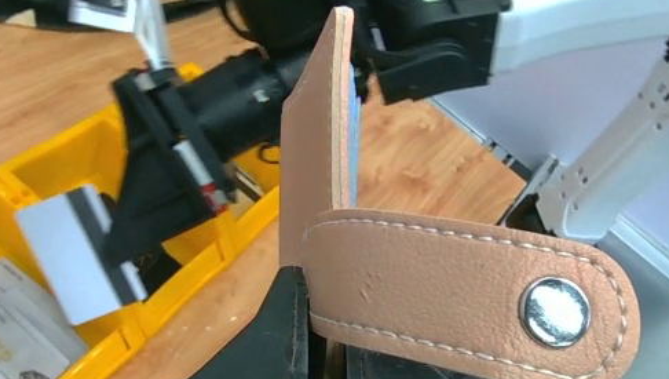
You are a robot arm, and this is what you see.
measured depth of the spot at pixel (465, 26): 338mm
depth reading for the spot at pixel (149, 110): 351mm
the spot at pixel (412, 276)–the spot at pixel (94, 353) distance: 420mm
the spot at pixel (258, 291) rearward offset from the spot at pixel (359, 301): 491mm
